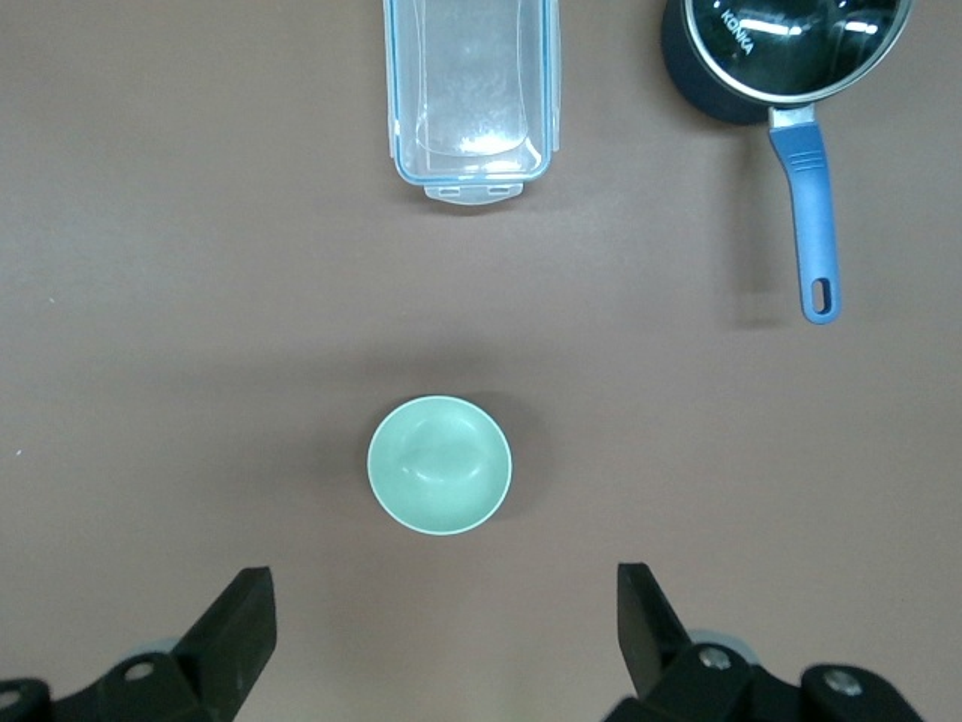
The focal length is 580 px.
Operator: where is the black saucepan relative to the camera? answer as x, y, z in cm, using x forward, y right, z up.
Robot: (45.1, 23.3, 24.1)
